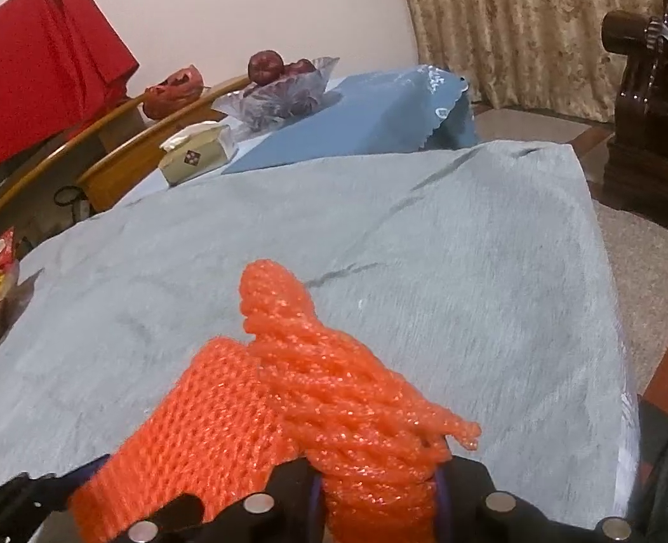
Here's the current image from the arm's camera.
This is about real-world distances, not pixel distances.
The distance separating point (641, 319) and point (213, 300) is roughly 0.88 m.
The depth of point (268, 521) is 0.07 m.
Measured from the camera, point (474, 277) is 0.22 m away.
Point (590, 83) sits 1.49 m from the camera.
